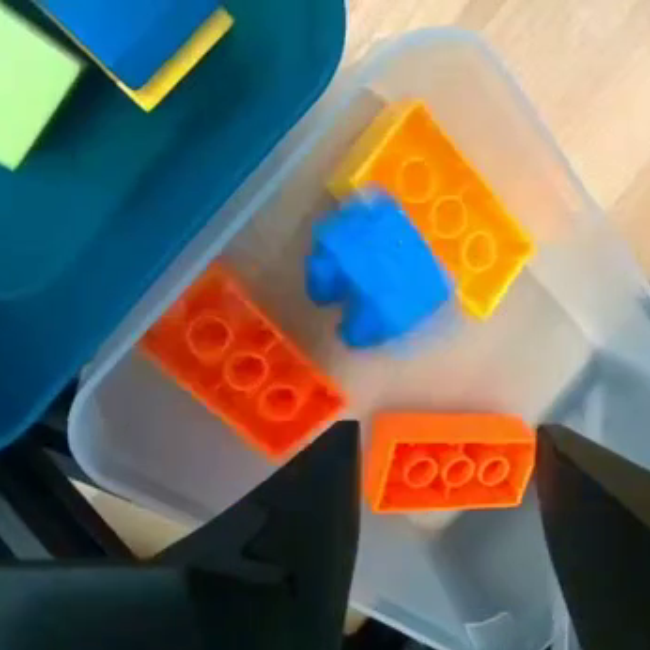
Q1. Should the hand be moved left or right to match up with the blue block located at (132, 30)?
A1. left

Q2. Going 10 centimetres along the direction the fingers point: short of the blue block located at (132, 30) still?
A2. no

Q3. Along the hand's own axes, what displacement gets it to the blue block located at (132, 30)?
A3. left 6.1 centimetres, up 7.4 centimetres, forward 4.3 centimetres

